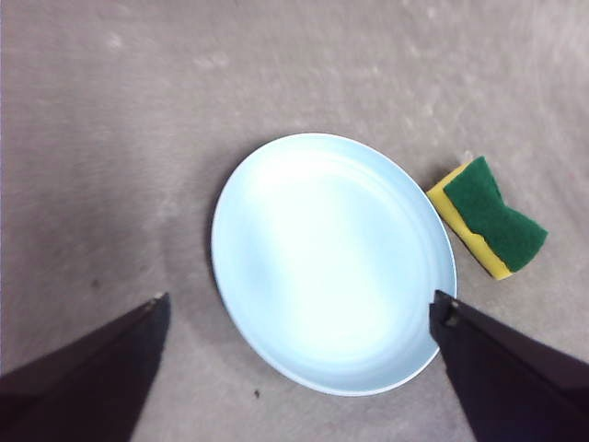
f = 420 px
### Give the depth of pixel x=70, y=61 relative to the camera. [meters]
Around 0.32 m.

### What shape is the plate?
The plate is round.

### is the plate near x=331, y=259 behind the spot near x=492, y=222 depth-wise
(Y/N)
N.

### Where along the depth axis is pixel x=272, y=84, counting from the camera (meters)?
About 0.38 m.

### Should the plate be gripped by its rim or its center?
Rim

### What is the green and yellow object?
It is a kitchen sponge with a green scouring side.

